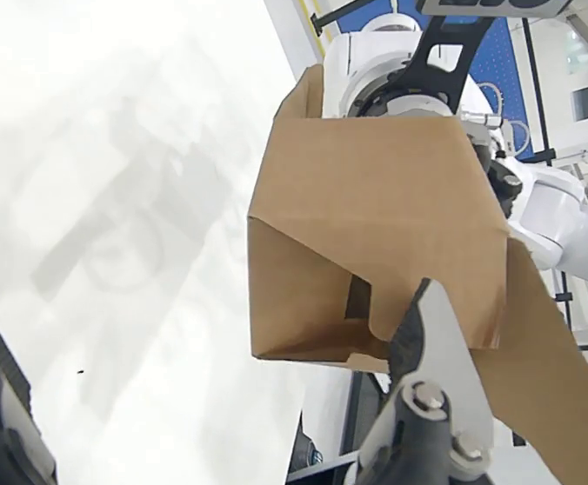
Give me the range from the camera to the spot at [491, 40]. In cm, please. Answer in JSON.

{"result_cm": 282.7}

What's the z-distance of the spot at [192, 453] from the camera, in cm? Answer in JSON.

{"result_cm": 32.5}

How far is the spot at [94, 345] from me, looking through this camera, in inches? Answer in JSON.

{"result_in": 10.0}

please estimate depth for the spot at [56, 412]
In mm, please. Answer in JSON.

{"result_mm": 218}

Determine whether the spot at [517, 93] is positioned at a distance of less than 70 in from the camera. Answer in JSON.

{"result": false}

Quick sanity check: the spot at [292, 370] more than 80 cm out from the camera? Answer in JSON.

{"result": false}

